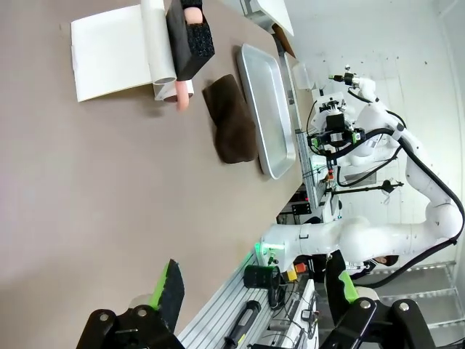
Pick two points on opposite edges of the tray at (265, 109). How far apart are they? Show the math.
Physical size ~ 36.3 cm
Opposite edges: (253, 46), (283, 174)
Size in pixels = sqrt((283 - 253)**2 + (174 - 46)**2) = 131 px
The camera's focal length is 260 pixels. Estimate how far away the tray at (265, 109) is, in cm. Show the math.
Distance from the camera = focal length * physical size / size in pixels = 260 * 36.3 / 131 = 72.0 cm
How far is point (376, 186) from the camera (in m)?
2.41
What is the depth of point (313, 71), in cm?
332.2
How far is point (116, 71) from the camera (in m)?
0.25
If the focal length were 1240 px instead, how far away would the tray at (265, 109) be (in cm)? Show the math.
Distance from the camera = focal length * physical size / size in pixels = 1240 * 36.3 / 131 = 343.6 cm
